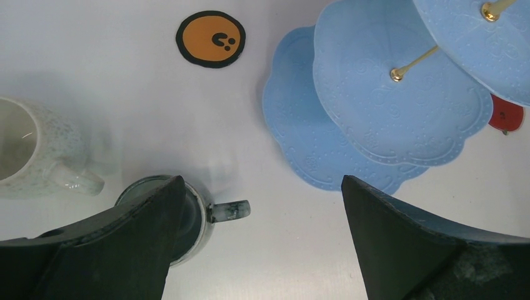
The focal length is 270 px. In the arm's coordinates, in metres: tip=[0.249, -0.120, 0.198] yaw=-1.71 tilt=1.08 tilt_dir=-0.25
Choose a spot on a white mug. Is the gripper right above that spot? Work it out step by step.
White mug: pixel (43, 145)
Where the gripper would land: (235, 193)
Gap right in the picture: about -0.170 m
Gap up in the picture: about 0.038 m
Picture right, in the arm's axes = (cos(yaw), sin(yaw)) = (cos(-1.71), sin(-1.71)) = (-0.139, -0.990)
Picture up, in the arm's axes = (-sin(yaw), cos(yaw)) = (0.990, -0.139)
Move = gap right * picture right + gap up * picture up = -0.170 * (-0.139, -0.990) + 0.038 * (0.990, -0.139) = (0.061, 0.163) m
Target = tip + move = (0.249, -0.120) + (0.061, 0.163) = (0.310, 0.043) m
Distance to move = sqrt(0.061^2 + 0.163^2) = 0.174 m
Lined up (within 0.02 m)? 0.174 >= 0.02, so no
